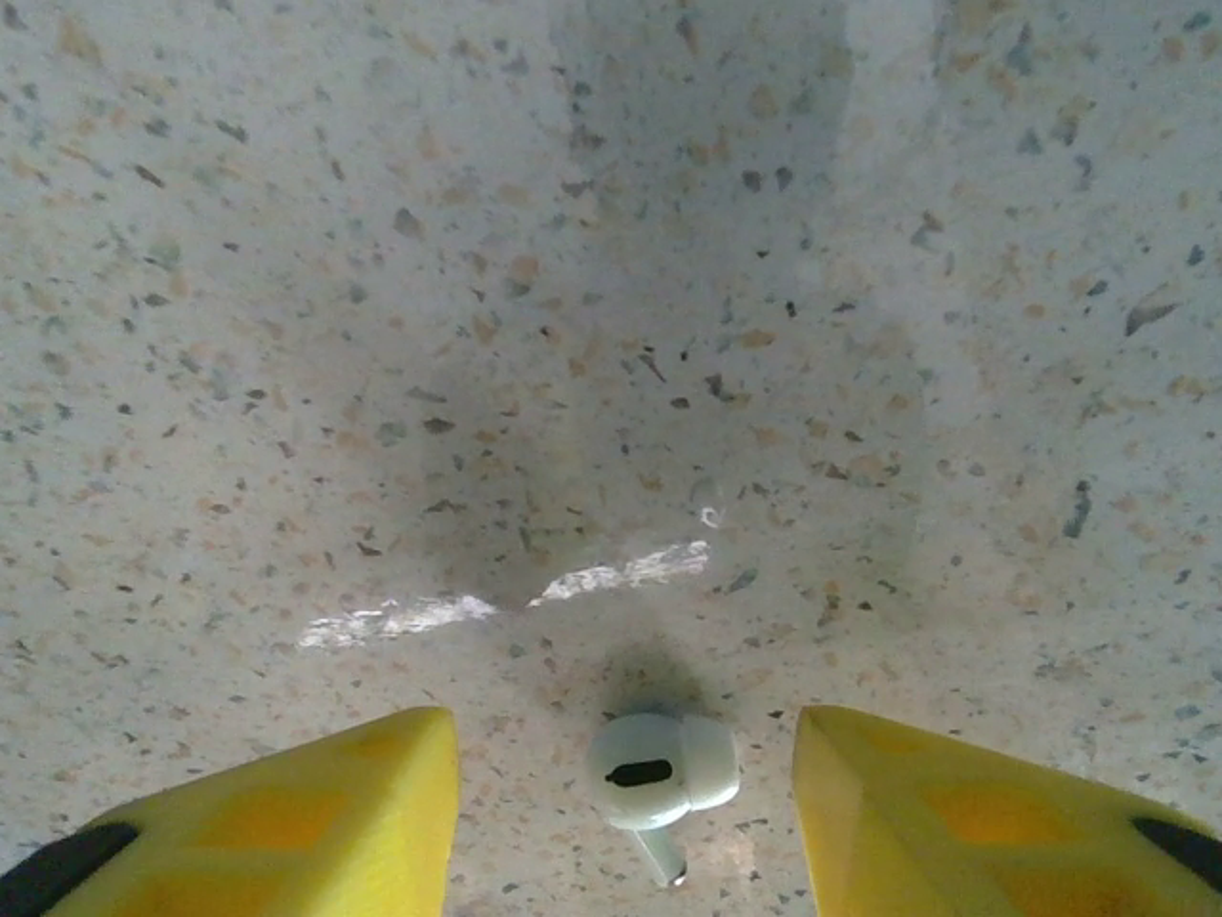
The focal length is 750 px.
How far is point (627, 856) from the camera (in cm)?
12.5
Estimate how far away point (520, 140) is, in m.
0.079
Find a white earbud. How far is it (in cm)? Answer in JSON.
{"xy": [659, 768], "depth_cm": 10.2}
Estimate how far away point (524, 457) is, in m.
0.095
